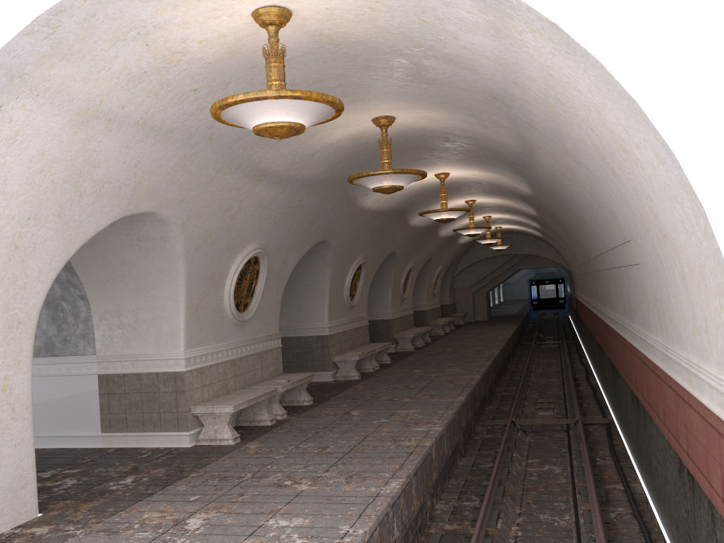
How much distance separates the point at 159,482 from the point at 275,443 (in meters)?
1.83

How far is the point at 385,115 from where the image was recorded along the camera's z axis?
8776 millimetres

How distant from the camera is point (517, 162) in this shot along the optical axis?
10.3m

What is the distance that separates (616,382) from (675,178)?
33.3 ft

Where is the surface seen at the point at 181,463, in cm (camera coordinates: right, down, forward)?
(-209, 222, 814)

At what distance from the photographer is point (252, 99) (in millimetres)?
4930

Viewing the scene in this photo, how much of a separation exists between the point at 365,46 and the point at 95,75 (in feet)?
7.35

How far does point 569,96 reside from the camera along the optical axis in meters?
4.86

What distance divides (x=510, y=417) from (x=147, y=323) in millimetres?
7558

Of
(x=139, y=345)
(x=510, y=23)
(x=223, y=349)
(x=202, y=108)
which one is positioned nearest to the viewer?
(x=510, y=23)

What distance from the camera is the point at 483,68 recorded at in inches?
229

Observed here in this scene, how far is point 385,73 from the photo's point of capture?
6.99 metres

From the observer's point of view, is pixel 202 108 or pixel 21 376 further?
pixel 202 108

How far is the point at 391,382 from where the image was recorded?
1399 centimetres

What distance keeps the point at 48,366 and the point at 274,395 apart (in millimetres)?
3097

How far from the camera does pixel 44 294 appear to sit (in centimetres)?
653

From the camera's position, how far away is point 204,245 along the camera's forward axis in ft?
29.9

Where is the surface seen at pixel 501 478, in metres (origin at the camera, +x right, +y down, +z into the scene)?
(2.02, 3.01, 10.15)

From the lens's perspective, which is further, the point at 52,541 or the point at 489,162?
the point at 489,162

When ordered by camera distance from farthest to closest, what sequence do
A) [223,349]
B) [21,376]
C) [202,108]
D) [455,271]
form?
[455,271] → [223,349] → [202,108] → [21,376]

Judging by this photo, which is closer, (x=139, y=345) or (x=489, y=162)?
(x=139, y=345)

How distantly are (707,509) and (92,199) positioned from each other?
588 centimetres

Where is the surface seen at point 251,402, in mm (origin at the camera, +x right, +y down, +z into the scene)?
(-1495, 1770, 9534)
